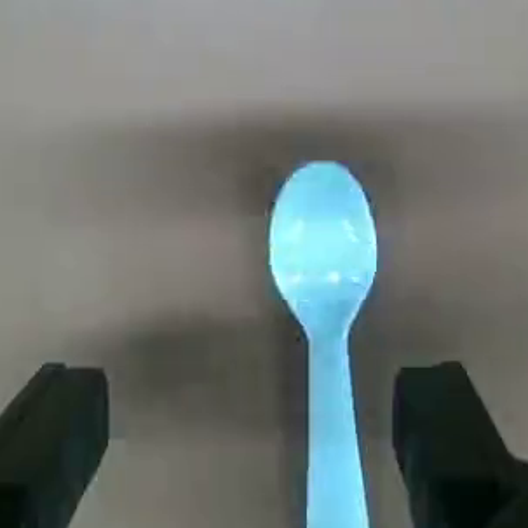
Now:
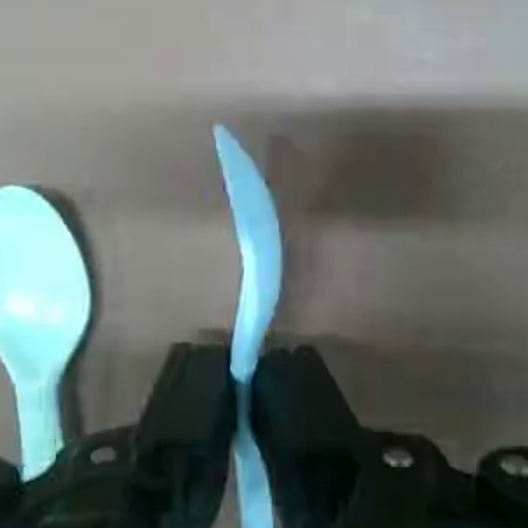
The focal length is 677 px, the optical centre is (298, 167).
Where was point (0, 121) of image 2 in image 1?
out of view
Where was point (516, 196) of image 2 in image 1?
out of view
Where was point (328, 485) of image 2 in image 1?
on the gripper
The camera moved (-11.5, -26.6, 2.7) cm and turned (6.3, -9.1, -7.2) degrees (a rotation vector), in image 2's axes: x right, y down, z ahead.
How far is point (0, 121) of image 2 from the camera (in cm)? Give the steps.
Match in image 1: out of view, so can't triangulate
Depth by eye ≈ 18.7 cm
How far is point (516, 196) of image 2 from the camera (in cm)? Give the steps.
Match in image 1: out of view, so can't triangulate
Depth by eye ≈ 16.5 cm
